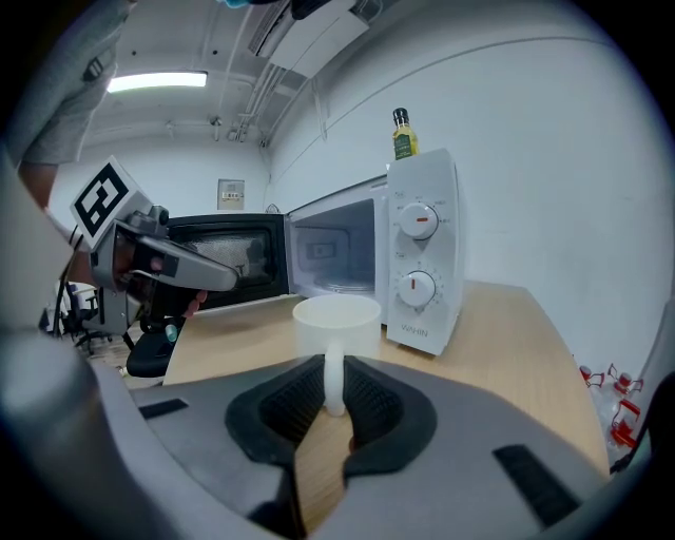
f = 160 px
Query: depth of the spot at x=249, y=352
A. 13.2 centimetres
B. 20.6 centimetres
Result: B
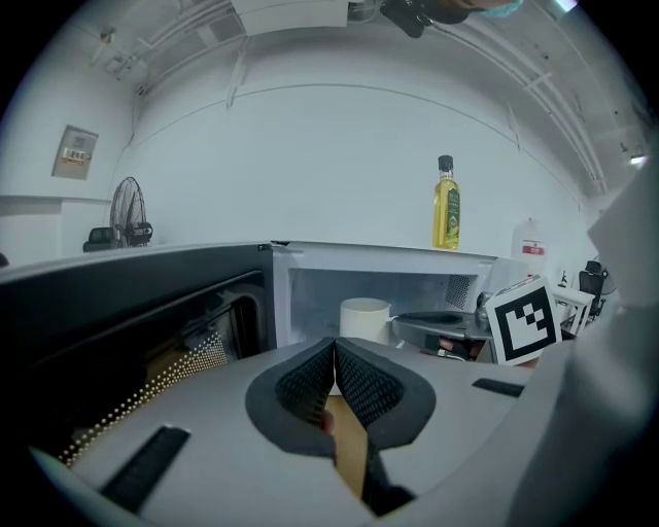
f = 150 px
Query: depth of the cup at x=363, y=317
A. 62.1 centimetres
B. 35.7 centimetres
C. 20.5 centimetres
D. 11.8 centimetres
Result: C
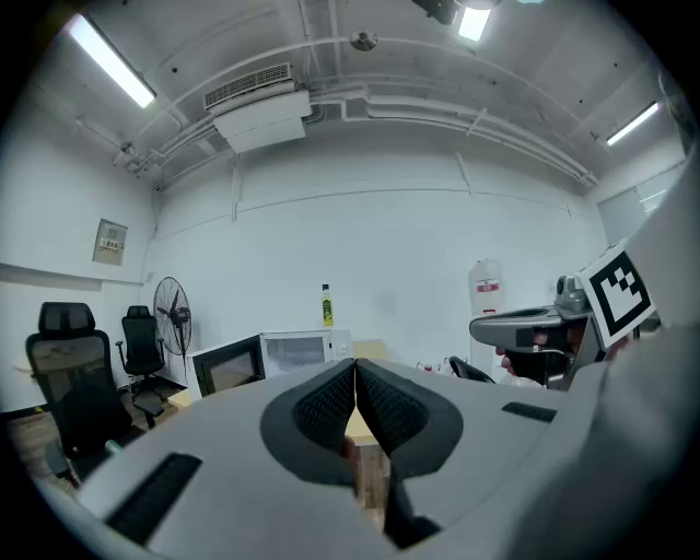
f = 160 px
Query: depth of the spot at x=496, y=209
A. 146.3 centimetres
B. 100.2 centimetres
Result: A
